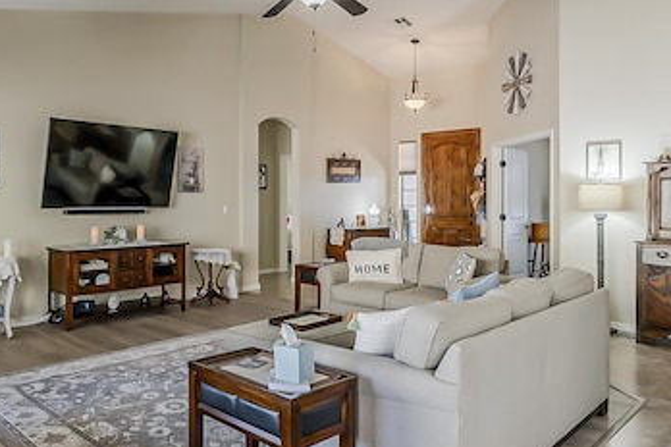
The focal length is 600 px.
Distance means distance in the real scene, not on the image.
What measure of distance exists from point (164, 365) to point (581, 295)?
292 cm

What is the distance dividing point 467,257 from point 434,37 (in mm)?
4600

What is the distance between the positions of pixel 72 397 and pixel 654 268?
5.05 meters

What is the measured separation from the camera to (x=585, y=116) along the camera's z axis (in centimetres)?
650

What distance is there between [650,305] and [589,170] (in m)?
1.41

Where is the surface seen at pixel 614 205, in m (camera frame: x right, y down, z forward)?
(2.56, -0.19, 6.11)

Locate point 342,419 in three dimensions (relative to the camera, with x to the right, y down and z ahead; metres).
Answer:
(0.01, 0.77, 2.43)

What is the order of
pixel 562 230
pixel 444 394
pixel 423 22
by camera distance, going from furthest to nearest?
pixel 423 22
pixel 562 230
pixel 444 394

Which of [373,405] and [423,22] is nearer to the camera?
[373,405]

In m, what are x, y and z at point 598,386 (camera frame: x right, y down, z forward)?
(1.50, 0.94, 3.85)

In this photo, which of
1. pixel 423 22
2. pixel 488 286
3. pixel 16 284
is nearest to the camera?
pixel 488 286

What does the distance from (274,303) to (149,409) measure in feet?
12.0

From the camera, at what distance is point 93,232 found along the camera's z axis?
20.0 ft

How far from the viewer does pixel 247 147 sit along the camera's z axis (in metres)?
7.81

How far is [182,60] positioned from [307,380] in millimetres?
5641

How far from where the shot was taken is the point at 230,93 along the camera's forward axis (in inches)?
299

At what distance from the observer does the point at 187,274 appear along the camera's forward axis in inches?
289

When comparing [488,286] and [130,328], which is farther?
[130,328]

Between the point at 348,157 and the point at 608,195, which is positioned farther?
the point at 348,157

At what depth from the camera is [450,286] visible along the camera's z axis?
214 inches

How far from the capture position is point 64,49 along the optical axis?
5.86 metres

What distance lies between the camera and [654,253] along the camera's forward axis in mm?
5884

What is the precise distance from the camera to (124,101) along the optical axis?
21.1 ft
